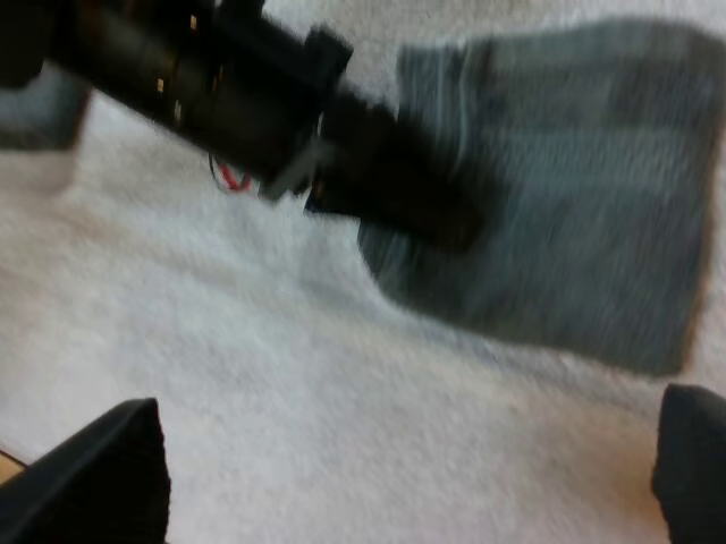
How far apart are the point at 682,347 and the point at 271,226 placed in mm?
231

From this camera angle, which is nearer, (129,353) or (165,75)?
(165,75)

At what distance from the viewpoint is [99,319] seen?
0.455m

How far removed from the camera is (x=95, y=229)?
471 mm

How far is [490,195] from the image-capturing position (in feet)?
1.148

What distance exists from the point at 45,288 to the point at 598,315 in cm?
36.7

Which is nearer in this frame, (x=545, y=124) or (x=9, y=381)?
(x=545, y=124)

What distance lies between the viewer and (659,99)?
1.068 ft

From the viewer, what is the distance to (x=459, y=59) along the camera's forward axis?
377mm

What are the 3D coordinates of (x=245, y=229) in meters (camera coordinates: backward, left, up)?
(-0.418, 0.076, 0.032)

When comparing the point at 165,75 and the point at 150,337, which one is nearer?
the point at 165,75

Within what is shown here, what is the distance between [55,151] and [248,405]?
0.252m

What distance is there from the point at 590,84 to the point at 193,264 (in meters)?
0.251

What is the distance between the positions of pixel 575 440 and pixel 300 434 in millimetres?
145

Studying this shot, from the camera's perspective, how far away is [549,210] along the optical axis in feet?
1.097

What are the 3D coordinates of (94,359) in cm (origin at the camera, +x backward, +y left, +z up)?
(-45.1, 17.9, -5.0)

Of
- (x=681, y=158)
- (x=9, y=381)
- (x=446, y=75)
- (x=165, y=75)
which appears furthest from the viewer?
(x=9, y=381)

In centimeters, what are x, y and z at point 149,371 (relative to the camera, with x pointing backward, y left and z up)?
(-43.0, 13.7, -5.5)

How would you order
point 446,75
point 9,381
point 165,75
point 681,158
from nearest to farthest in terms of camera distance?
point 165,75 → point 681,158 → point 446,75 → point 9,381

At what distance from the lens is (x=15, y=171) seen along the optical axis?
0.516 m

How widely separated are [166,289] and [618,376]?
272 millimetres

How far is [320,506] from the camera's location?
363 mm

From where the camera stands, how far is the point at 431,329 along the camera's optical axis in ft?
1.165
